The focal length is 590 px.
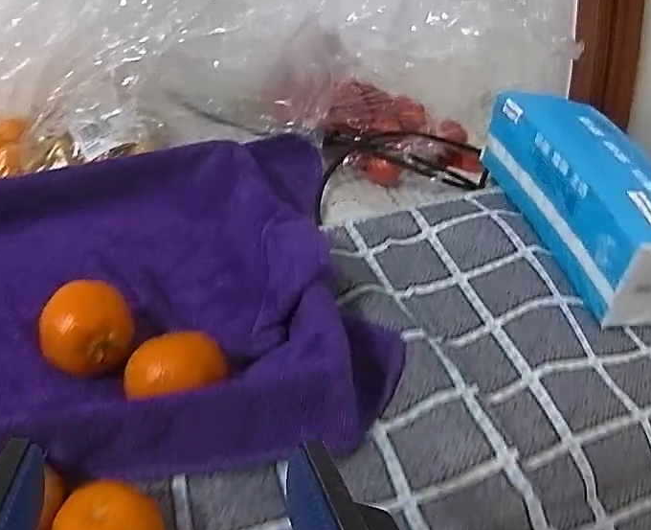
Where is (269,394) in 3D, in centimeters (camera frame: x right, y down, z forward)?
(-2.0, 4.8, 21.5)

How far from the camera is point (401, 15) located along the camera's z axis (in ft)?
1.549

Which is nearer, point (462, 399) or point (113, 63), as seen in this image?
point (462, 399)

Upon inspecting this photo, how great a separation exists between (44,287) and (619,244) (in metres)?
0.303

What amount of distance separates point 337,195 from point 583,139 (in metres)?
0.165

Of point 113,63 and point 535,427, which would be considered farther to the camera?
point 113,63

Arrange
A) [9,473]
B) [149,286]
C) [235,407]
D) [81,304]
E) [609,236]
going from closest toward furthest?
[9,473] → [235,407] → [81,304] → [609,236] → [149,286]

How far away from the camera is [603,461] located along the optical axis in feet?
0.718

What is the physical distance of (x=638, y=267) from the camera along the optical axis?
262 mm

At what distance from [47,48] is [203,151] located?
16.7 cm

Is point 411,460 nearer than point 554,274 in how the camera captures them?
Yes

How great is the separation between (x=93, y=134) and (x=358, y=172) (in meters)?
0.191

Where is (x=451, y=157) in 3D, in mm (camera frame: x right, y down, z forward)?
(96, -78, 428)

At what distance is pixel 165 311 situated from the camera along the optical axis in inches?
11.25

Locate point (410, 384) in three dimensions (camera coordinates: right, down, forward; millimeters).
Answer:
(38, 51, 254)

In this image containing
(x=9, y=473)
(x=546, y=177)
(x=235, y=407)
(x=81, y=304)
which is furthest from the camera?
(x=546, y=177)

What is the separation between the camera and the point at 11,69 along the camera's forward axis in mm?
397

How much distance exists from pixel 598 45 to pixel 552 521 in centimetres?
51.0

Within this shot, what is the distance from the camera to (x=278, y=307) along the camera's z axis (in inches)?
10.58

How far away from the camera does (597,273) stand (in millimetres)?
286

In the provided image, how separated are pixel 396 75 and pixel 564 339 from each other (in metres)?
0.262

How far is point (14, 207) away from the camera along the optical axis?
33.8 centimetres

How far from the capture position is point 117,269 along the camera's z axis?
309 mm
